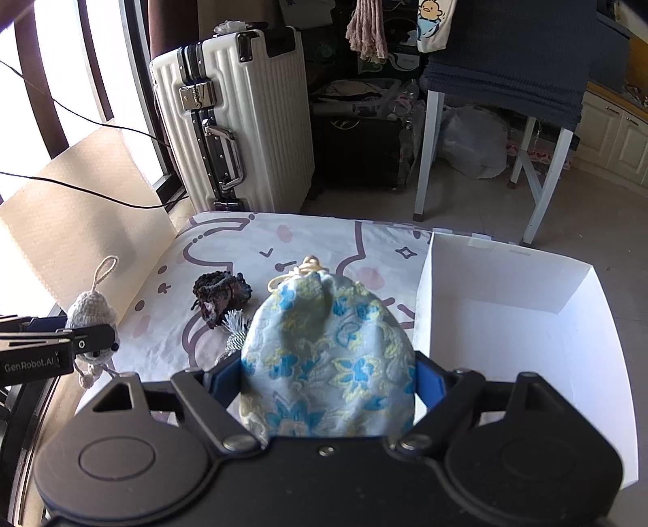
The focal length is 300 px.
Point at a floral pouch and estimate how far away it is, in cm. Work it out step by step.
Location: (328, 357)
Opposite edges: (241, 353), (413, 347)
Span in the image = √((413 - 241)² + (353 - 347)²) = 172 px
Actual span ≈ 7.1 cm
Depth = focal length · actual span / span in the image = 300 · 7.1 / 172 = 12.4 cm
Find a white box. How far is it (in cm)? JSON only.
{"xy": [506, 307], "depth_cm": 41.1}
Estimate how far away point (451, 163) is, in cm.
101.5
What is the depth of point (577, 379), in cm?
30.2
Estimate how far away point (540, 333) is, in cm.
37.5
